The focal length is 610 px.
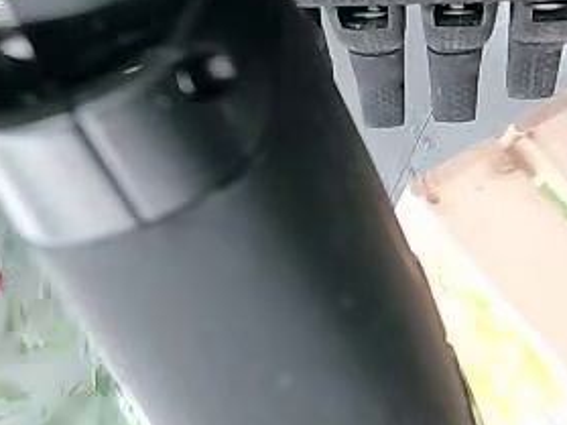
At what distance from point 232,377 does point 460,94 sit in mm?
154

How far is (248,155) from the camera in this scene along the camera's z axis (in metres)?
0.054

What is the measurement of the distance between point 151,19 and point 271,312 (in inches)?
1.14

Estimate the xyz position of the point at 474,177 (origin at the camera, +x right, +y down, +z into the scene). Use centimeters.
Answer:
(9.3, -1.7, 28.8)

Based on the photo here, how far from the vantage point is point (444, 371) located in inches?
3.07

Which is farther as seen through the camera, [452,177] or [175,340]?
[452,177]

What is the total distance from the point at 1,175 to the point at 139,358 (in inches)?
0.88

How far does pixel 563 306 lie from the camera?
0.848ft

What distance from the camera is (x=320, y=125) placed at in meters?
0.060

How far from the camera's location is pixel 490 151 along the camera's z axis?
297mm

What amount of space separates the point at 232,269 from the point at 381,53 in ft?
0.356

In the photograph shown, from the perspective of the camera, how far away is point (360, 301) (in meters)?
0.066

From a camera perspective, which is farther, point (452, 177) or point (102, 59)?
point (452, 177)

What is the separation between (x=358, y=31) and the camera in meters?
0.138

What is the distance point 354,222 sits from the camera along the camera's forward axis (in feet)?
0.210

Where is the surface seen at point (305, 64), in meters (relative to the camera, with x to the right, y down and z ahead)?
(0.002, -0.015, 0.060)

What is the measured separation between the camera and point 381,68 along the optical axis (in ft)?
0.516

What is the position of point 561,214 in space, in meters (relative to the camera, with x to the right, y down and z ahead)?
(0.133, 0.001, 0.278)

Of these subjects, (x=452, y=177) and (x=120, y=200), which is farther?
(x=452, y=177)
